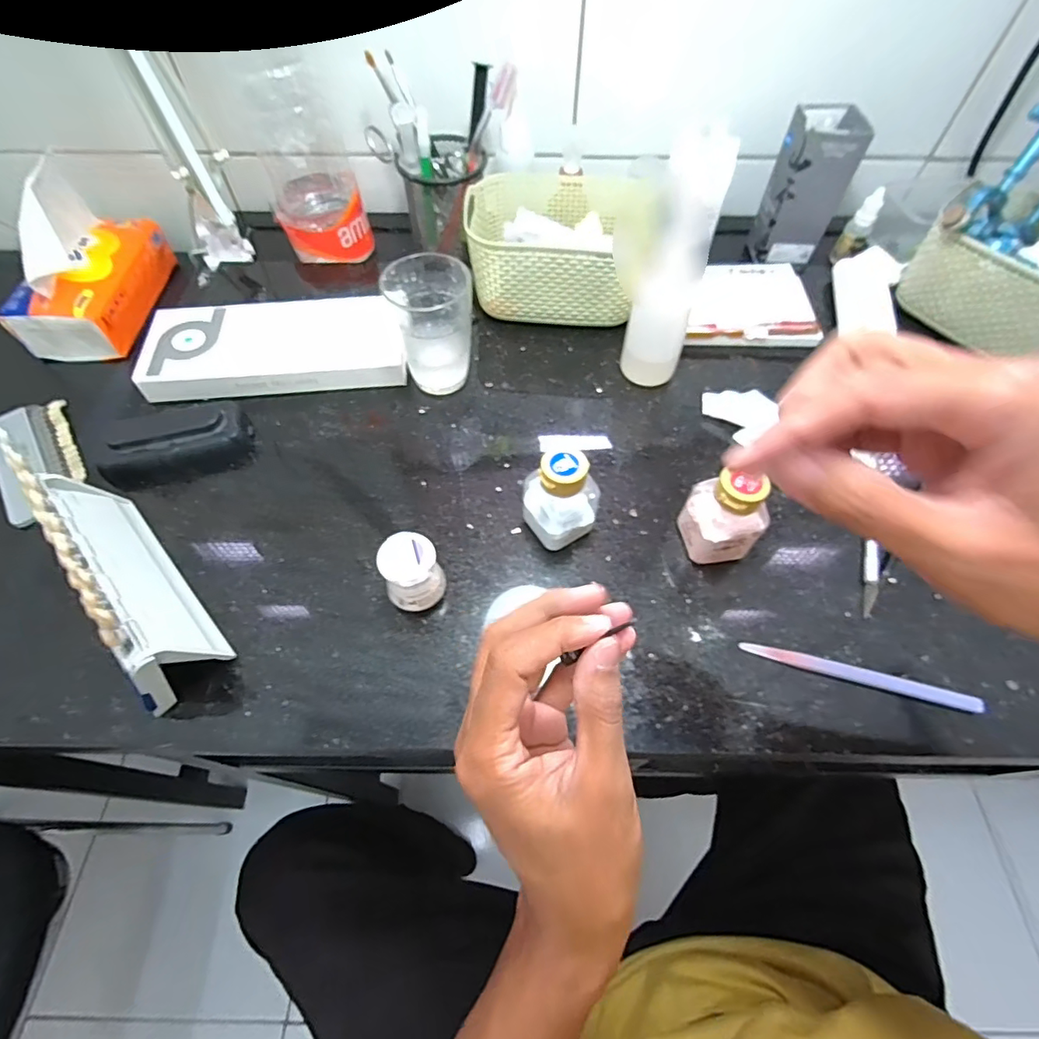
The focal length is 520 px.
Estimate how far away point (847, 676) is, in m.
0.322
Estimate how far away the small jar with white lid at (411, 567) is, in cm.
33.6
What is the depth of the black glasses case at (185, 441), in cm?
40.7
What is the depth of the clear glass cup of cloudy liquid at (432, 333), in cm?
43.1
